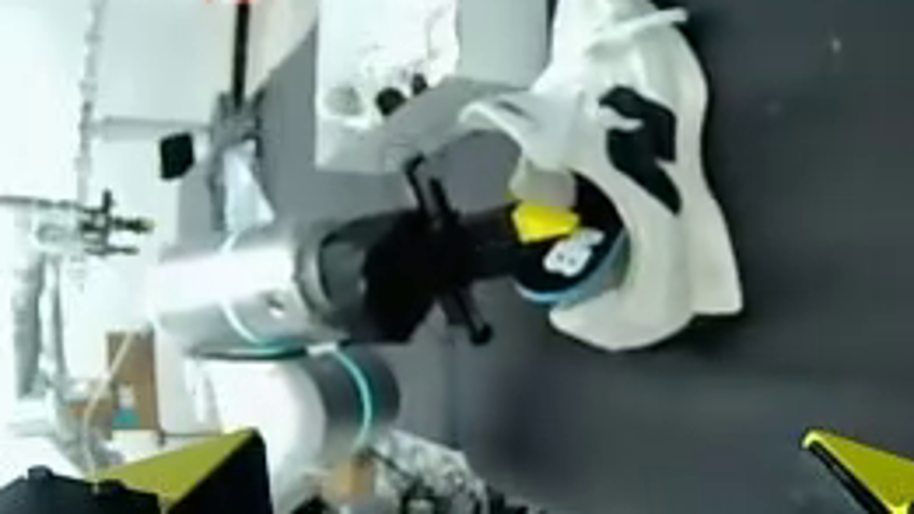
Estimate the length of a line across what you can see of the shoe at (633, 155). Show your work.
Real span ≈ 13.7 cm
Edge pixels: (519, 198), (703, 130)
Span in the image = √((703 − 519)² + (198 − 130)²) = 196 px
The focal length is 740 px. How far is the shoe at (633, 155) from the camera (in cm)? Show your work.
Depth = focal length × real span ÷ span in the image = 740 × 13.7 ÷ 196 = 51.7 cm
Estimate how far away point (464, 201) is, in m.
0.80
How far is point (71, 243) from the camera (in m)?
1.57
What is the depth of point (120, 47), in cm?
448.2
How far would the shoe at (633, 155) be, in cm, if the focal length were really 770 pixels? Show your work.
Depth = focal length × real span ÷ span in the image = 770 × 13.7 ÷ 196 = 53.8 cm
